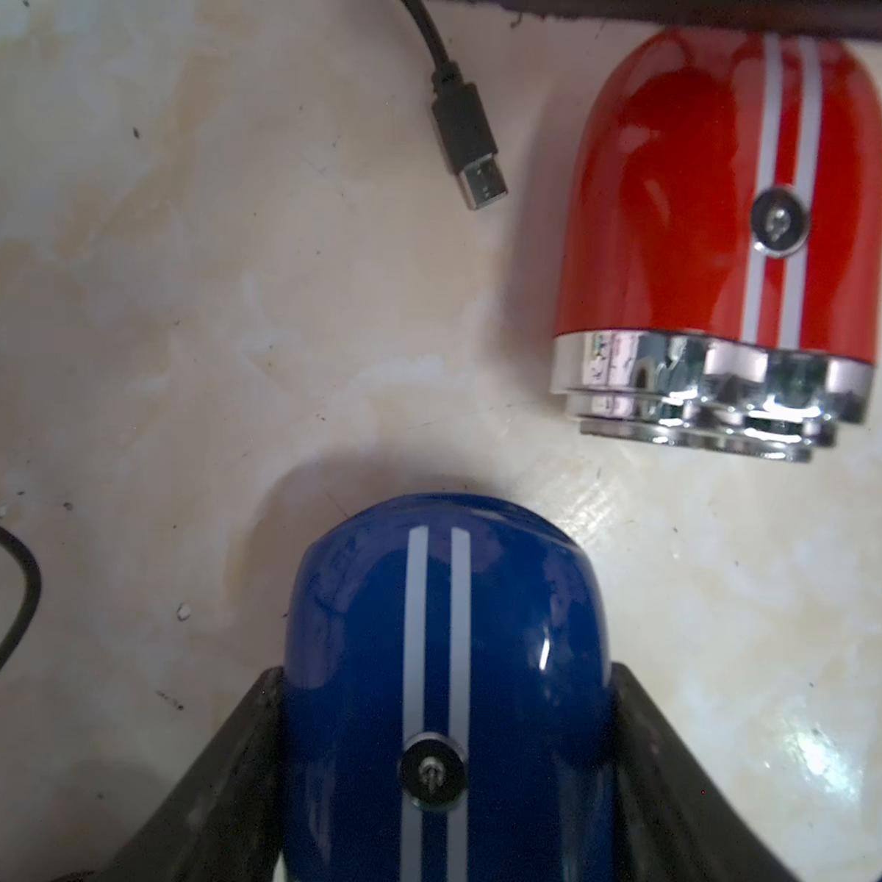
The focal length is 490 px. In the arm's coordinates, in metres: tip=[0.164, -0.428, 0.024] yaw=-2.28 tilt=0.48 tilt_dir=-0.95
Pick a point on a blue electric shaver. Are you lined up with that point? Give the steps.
Blue electric shaver: at (442, 611)
Spot straight below the gripper: (434, 704)
Error right in the image: about -0.002 m
Error up in the image: about 0.026 m
Image right, in the arm's axes = (cos(yaw), sin(yaw)) = (cos(-2.28), sin(-2.28)) = (-0.651, -0.759)
Image up, in the arm's axes = (-sin(yaw), cos(yaw)) = (0.759, -0.651)
Move = error right * image right + error up * image up = -0.002 * (-0.651, -0.759) + 0.026 * (0.759, -0.651) = (0.021, -0.015) m
Target = tip + move = (0.164, -0.428) + (0.021, -0.015) = (0.185, -0.443) m
Distance to move = sqrt(0.021^2 + (-0.015)^2) = 0.026 m
Lined up (within 0.02 m)? 0.026 >= 0.02, so no
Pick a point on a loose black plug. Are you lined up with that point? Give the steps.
Loose black plug: at (469, 146)
Spot straight below the gripper: (434, 704)
Error right in the image: about 0.009 m
Error up in the image: about 0.105 m
Image right, in the arm's axes = (cos(yaw), sin(yaw)) = (cos(-2.28), sin(-2.28)) = (-0.651, -0.759)
Image up, in the arm's axes = (-sin(yaw), cos(yaw)) = (0.759, -0.651)
Move = error right * image right + error up * image up = 0.009 * (-0.651, -0.759) + 0.105 * (0.759, -0.651) = (0.074, -0.075) m
Target = tip + move = (0.164, -0.428) + (0.074, -0.075) = (0.238, -0.503) m
Distance to move = sqrt(0.074^2 + (-0.075)^2) = 0.105 m
Lined up (within 0.02 m)? 0.105 >= 0.02, so no
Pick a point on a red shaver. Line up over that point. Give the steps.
Red shaver: at (702, 214)
Spot straight below the gripper: (434, 704)
Error right in the image: about 0.040 m
Error up in the image: about 0.082 m
Image right, in the arm's axes = (cos(yaw), sin(yaw)) = (cos(-2.28), sin(-2.28)) = (-0.651, -0.759)
Image up, in the arm's axes = (-sin(yaw), cos(yaw)) = (0.759, -0.651)
Move = error right * image right + error up * image up = 0.040 * (-0.651, -0.759) + 0.082 * (0.759, -0.651) = (0.036, -0.084) m
Target = tip + move = (0.164, -0.428) + (0.036, -0.084) = (0.200, -0.512) m
Distance to move = sqrt(0.036^2 + (-0.084)^2) = 0.091 m
Already lined up (within 0.02 m)? 0.091 >= 0.02, so no
